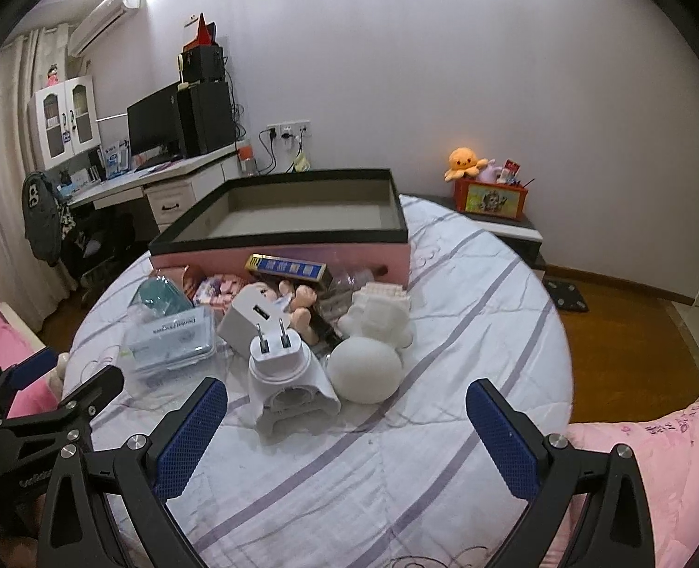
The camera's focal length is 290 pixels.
**whether the white plug @ 288,377 is farther from the viewer than the surface at 154,358**
No.

**In terms of distance from the camera, does the surface at 344,160 exceed the white ball @ 365,370?**
Yes.

**Given the surface at 554,294 and the surface at 375,530, return the one farther from the camera.**
surface at 554,294

**Does the surface at 220,102 lie farther from the camera than the surface at 255,227?**
Yes.

**Range to the surface at 138,165? Answer in cm.**
149.9

